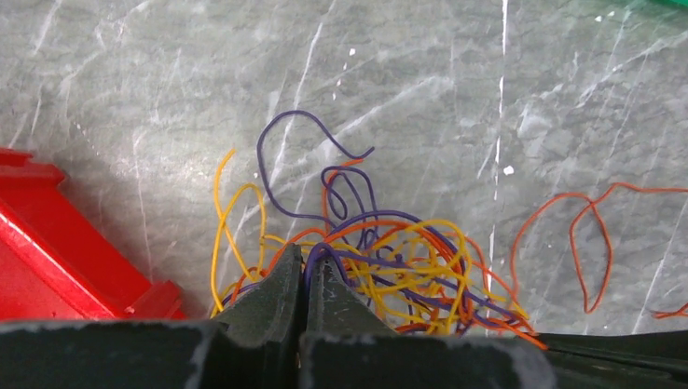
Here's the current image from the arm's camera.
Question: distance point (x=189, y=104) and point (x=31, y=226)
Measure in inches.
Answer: ~4.2 inches

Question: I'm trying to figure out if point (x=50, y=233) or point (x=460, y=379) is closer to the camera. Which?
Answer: point (x=460, y=379)

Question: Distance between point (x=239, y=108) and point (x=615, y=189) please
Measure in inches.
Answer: ~10.3 inches

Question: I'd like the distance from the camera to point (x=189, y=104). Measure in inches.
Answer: ~9.1 inches

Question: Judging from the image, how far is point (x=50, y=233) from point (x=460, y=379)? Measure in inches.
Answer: ~7.6 inches

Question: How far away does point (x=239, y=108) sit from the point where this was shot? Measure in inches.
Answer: ~9.3 inches

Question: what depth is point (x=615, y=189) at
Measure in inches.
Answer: ~11.3 inches

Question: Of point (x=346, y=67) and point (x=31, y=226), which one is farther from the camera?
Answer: point (x=346, y=67)

